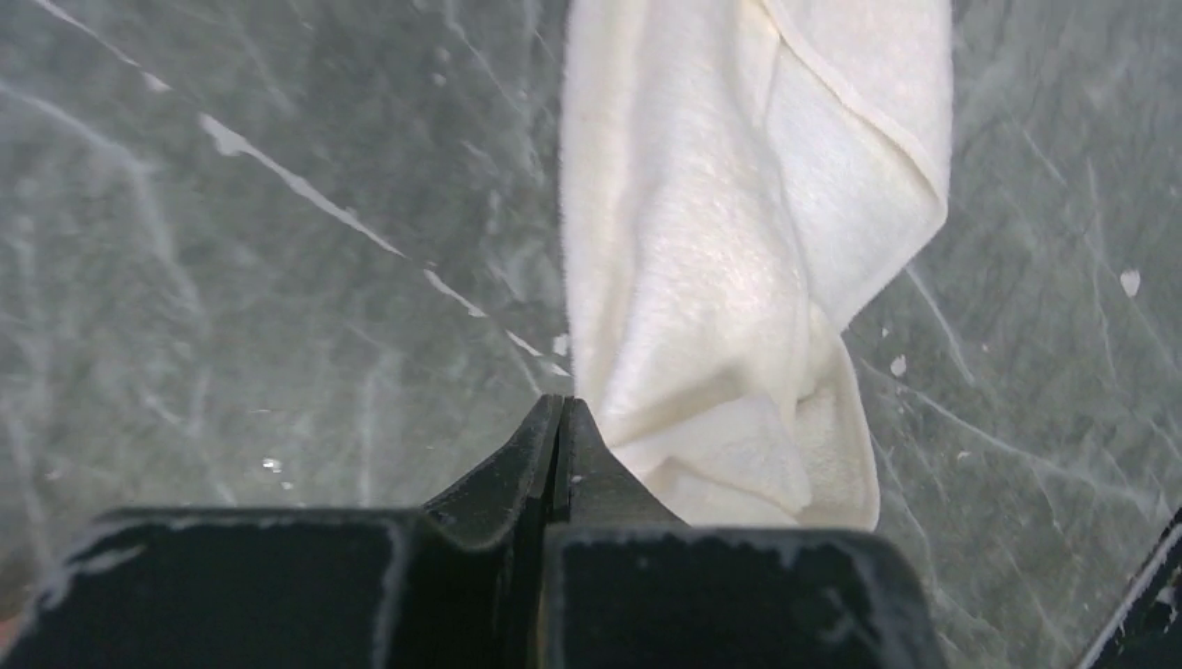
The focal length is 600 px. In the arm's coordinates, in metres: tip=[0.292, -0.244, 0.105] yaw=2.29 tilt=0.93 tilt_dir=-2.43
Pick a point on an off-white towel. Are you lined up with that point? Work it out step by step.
Off-white towel: at (757, 112)
Spot straight below the gripper: (573, 390)
Error right in the image: about 0.074 m
Error up in the image: about 0.115 m
Image right, in the arm's axes = (cos(yaw), sin(yaw)) = (cos(2.29), sin(2.29)) = (-0.659, 0.752)
Image up, in the arm's axes = (-sin(yaw), cos(yaw)) = (-0.752, -0.659)
Move = error right * image right + error up * image up = 0.074 * (-0.659, 0.752) + 0.115 * (-0.752, -0.659) = (-0.135, -0.020) m
Target = tip + move = (0.292, -0.244) + (-0.135, -0.020) = (0.157, -0.264) m
Length of the move = sqrt((-0.135)^2 + (-0.020)^2) = 0.136 m
Lined up (within 0.02 m)? 0.136 >= 0.02, so no
